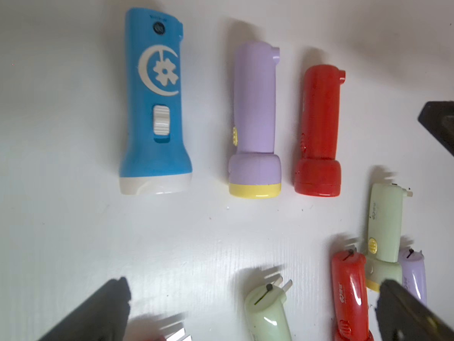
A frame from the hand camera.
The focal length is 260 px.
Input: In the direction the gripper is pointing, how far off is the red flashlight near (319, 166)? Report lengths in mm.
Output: The red flashlight near (319, 166): 149 millimeters.
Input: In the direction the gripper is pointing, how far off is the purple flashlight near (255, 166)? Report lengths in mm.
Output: The purple flashlight near (255, 166): 114 millimeters.
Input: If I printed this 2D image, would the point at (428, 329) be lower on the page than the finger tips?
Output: Yep.
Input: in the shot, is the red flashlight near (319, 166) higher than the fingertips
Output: Yep.
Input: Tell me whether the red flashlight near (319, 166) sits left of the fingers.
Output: Nope
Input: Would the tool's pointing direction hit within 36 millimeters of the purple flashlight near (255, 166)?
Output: Yep
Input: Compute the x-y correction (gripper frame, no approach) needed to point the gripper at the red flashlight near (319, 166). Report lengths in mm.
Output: It's 63 millimeters right and 37 millimeters down.
